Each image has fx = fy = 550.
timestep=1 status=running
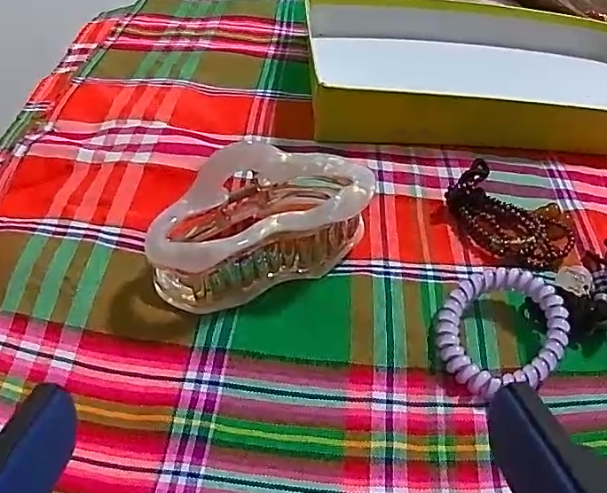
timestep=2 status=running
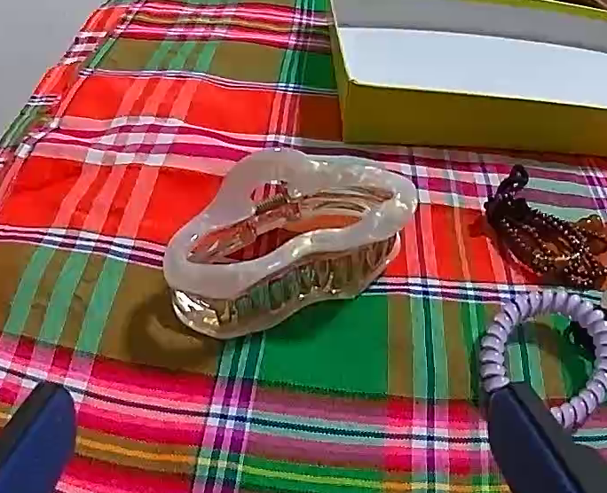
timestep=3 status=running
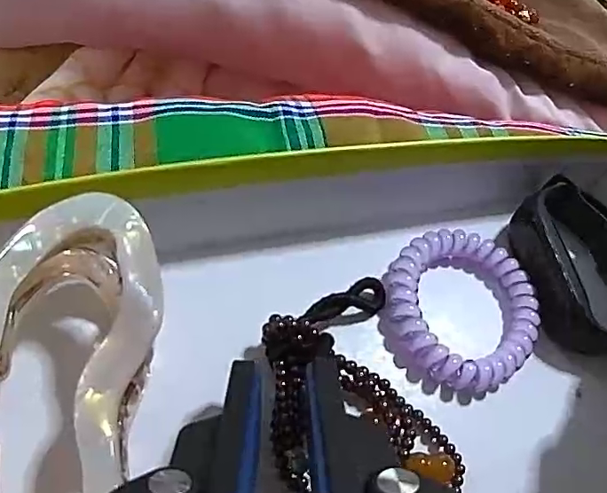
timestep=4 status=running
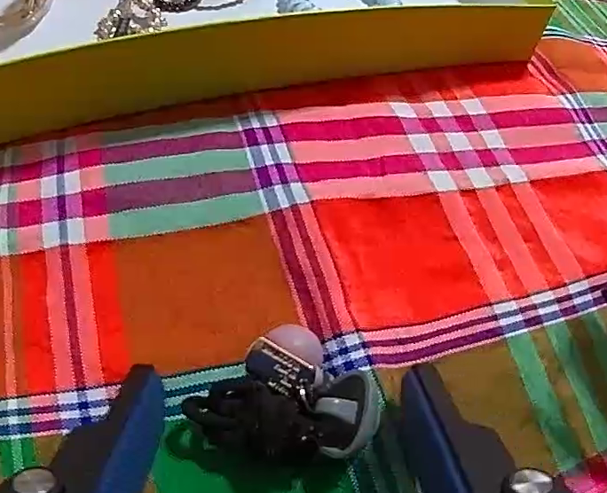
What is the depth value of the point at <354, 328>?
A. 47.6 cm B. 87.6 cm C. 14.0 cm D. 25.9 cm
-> C.
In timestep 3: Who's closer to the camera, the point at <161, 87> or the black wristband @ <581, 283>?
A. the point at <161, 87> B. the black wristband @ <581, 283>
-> B.
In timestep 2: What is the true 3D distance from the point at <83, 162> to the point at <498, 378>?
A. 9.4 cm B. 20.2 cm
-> B.
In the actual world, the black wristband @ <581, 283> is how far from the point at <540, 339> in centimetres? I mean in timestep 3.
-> 2.3 cm
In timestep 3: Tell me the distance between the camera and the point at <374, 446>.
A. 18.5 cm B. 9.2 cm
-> B.
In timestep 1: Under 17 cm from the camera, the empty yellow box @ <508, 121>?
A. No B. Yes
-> A.
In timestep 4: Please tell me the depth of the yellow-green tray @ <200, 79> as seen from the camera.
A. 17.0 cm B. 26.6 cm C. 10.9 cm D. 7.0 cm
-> A.
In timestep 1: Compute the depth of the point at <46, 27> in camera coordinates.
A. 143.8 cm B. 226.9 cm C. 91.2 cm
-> C.
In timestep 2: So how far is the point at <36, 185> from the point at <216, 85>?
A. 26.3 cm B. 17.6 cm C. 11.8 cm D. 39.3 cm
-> C.
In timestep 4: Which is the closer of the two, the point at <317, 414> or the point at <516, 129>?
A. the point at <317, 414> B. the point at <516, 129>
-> A.
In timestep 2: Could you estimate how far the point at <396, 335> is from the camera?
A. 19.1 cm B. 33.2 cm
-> A.
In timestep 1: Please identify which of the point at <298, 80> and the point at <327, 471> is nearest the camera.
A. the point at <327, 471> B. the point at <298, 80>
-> A.
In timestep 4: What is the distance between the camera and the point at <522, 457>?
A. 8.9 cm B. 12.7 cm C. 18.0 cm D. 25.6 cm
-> B.
